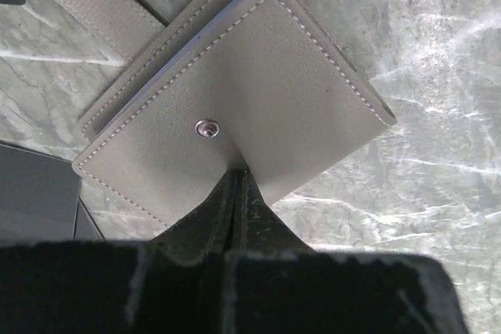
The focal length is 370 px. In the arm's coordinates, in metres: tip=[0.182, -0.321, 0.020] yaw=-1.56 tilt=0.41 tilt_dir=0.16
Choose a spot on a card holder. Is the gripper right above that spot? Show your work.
Card holder: pixel (262, 78)
Spot straight below the gripper: (243, 161)
Error right in the image ≈ 0.008 m
Error up in the image ≈ 0.045 m
Image right, in the arm's axes = (cos(yaw), sin(yaw)) = (cos(-1.56), sin(-1.56)) = (0.011, -1.000)
Image up, in the arm's axes = (-sin(yaw), cos(yaw)) = (1.000, 0.011)
Move = error right × image right + error up × image up = 0.008 × (0.011, -1.000) + 0.045 × (1.000, 0.011) = (0.045, -0.008) m
New position = tip + move = (0.182, -0.321) + (0.045, -0.008) = (0.227, -0.329) m
Distance to move = √(0.045² + (-0.008)²) = 0.046 m
Lined up (within 0.02 m)? 0.046 ≥ 0.02, so no
